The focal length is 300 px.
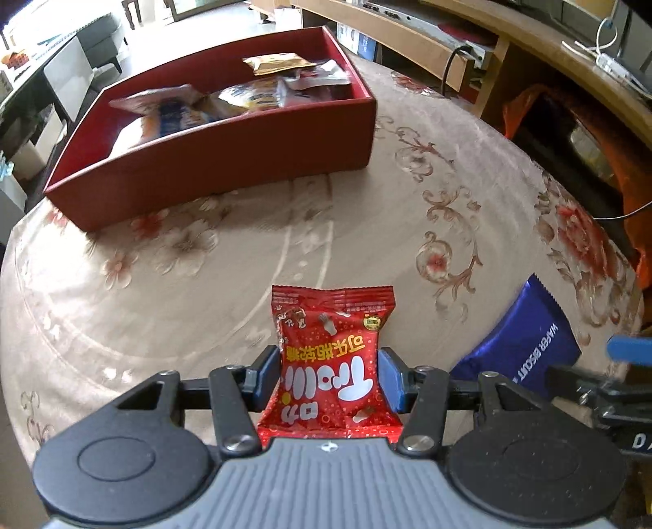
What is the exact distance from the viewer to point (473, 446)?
5.6 centimetres

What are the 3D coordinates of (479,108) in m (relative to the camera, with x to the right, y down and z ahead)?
(0.232, -0.270, 0.368)

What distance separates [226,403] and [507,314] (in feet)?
0.619

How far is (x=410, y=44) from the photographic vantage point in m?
0.356

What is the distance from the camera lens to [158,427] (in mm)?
61

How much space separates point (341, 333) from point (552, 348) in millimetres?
153

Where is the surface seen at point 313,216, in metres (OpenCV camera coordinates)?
(-0.012, -0.050, 0.224)

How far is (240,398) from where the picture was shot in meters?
0.083

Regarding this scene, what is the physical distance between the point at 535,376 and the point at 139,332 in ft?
0.914

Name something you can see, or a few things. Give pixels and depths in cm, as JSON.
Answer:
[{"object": "dark red tray", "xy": [228, 150], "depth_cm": 19.4}, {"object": "wooden TV cabinet", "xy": [407, 32], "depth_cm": 34.3}, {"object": "red snack packet", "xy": [332, 366], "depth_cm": 14.8}]

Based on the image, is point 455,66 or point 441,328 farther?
point 455,66

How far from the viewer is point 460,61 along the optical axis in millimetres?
295

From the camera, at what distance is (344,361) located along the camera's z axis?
0.489 feet

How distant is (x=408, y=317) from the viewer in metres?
0.192

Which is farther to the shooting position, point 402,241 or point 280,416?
point 402,241

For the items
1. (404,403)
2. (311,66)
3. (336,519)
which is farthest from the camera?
(311,66)

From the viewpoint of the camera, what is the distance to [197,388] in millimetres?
92

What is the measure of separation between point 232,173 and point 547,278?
0.267 meters
